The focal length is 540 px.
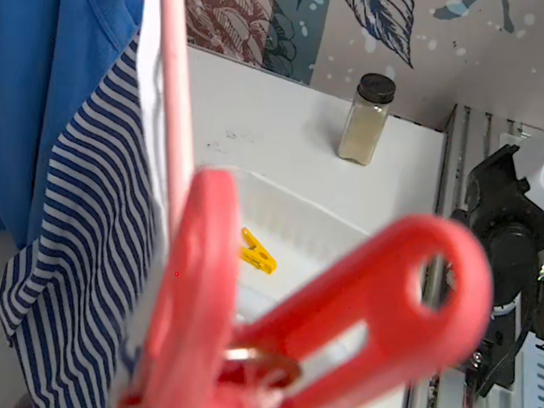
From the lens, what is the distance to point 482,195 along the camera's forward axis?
54.7cm

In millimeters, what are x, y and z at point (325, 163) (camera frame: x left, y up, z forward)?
(-63, 52, 722)

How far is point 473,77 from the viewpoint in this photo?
2.711 ft

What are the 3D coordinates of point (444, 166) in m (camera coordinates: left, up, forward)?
(-0.217, 0.050, 0.760)

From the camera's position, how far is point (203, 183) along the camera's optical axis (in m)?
0.067

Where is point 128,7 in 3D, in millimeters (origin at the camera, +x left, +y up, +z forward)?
(105, 134, 374)

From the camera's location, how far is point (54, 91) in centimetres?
38.6

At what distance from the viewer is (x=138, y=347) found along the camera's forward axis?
7.7cm

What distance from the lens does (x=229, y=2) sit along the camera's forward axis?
0.858 metres

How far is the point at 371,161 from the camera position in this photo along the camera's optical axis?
74.2cm

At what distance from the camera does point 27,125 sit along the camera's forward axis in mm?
415

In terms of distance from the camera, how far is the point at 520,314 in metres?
0.558

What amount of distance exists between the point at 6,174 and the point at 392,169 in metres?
0.480
